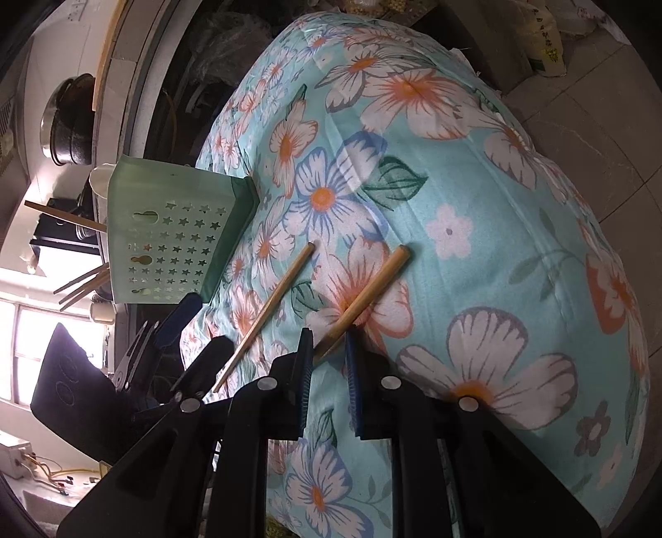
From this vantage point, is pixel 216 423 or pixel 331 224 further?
pixel 331 224

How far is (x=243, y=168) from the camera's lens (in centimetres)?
25.8

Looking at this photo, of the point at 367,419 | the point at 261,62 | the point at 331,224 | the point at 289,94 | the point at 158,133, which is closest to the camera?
the point at 367,419

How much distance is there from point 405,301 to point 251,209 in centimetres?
18.6

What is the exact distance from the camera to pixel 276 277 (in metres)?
0.167

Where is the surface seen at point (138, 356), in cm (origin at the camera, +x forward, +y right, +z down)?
(16.0, -15.7, 6.9)

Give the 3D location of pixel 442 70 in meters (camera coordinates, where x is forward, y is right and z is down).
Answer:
(0.105, 0.069, -0.122)

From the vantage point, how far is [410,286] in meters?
0.088

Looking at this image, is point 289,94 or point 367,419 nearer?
point 367,419

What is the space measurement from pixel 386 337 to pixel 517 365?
0.052 m

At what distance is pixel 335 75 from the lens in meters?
0.130

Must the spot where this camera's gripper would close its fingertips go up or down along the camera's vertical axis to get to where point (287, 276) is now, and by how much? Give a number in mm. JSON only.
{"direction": "up", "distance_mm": 35}

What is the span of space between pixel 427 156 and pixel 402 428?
8.9 centimetres

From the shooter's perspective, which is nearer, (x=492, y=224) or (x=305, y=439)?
(x=492, y=224)

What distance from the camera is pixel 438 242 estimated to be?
0.261 ft

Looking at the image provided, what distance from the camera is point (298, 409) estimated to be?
7.4 centimetres

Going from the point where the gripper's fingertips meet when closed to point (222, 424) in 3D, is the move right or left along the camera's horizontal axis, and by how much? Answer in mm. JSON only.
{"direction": "left", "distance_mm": 35}

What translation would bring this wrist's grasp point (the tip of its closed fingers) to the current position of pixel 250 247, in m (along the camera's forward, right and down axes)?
(0.086, -0.069, -0.059)

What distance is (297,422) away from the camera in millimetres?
69

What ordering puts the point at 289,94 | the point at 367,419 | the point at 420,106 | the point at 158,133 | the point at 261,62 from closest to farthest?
the point at 367,419
the point at 420,106
the point at 289,94
the point at 261,62
the point at 158,133

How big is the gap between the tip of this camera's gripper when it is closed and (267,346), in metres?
0.062

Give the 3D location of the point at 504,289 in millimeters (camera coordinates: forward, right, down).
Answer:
(62, 53, 5)

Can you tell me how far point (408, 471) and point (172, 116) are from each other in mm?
1036

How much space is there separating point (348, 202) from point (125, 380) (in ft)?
0.687

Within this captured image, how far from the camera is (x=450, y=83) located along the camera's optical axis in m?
0.092

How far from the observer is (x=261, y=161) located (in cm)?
20.5

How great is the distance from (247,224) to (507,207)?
8.44 inches
